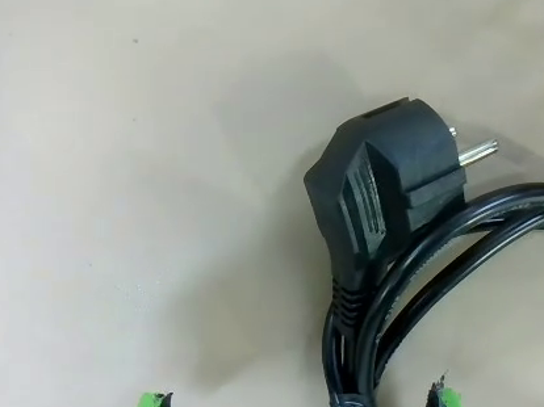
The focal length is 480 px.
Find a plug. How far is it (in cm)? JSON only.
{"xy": [389, 173], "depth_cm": 11.4}
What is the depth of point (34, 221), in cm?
15.3
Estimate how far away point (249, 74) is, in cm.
13.9
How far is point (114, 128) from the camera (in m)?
0.143
